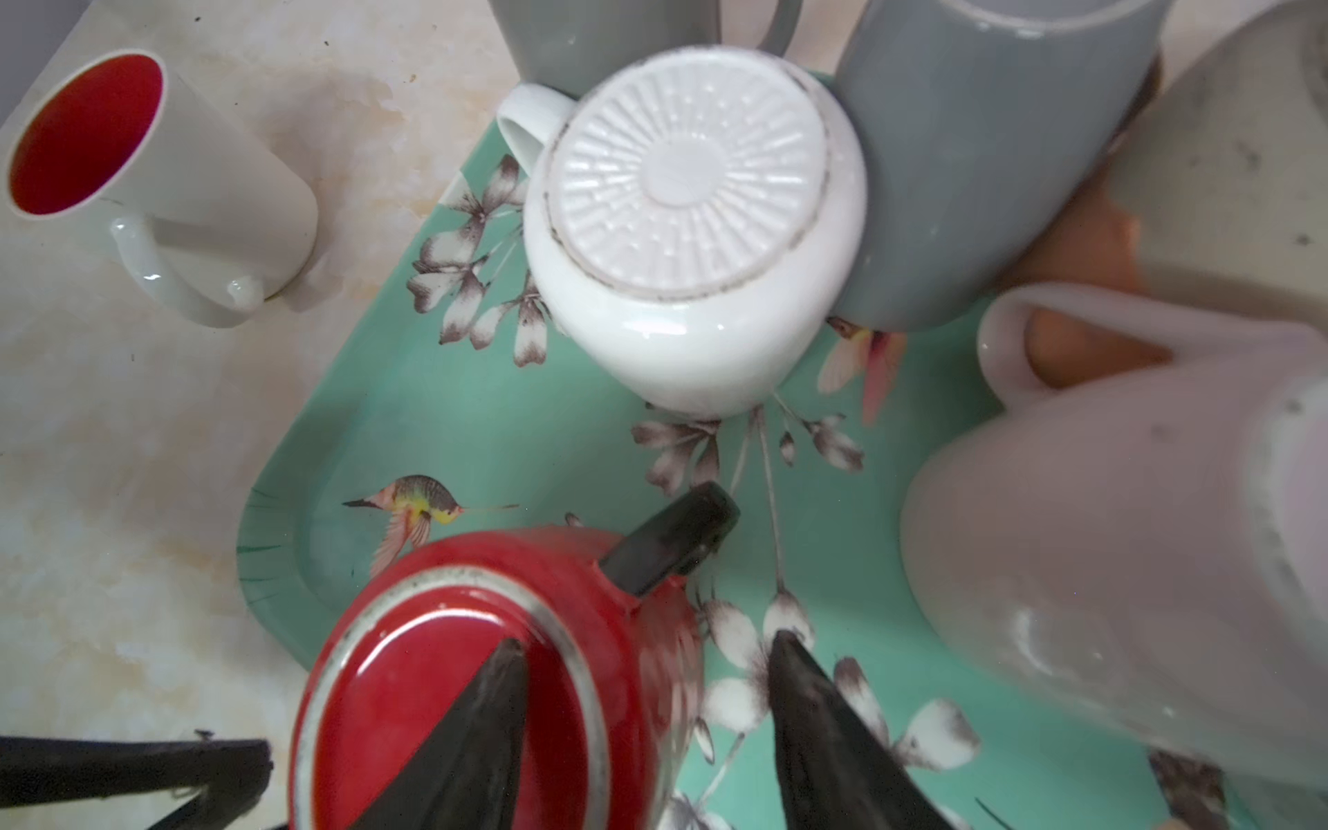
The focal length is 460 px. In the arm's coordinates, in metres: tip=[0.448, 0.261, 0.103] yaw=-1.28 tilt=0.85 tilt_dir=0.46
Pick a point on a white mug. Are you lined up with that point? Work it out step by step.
White mug: pixel (689, 215)
Spot straight below the gripper: (656, 659)
Gap right in the picture: about 0.012 m
Gap up in the picture: about 0.097 m
Picture right, in the arm's axes = (cos(yaw), sin(yaw)) = (cos(-1.28), sin(-1.28)) = (0.287, -0.958)
Picture up, in the arm's axes = (-sin(yaw), cos(yaw)) = (0.958, 0.287)
Move = gap right * picture right + gap up * picture up = 0.012 * (0.287, -0.958) + 0.097 * (0.958, 0.287) = (0.096, 0.016) m
Target = tip + move = (0.448, 0.261) + (0.096, 0.016) = (0.544, 0.277) m
Distance to move = sqrt(0.096^2 + 0.016^2) = 0.097 m
Lined up (within 0.02 m)? 0.097 >= 0.02, so no
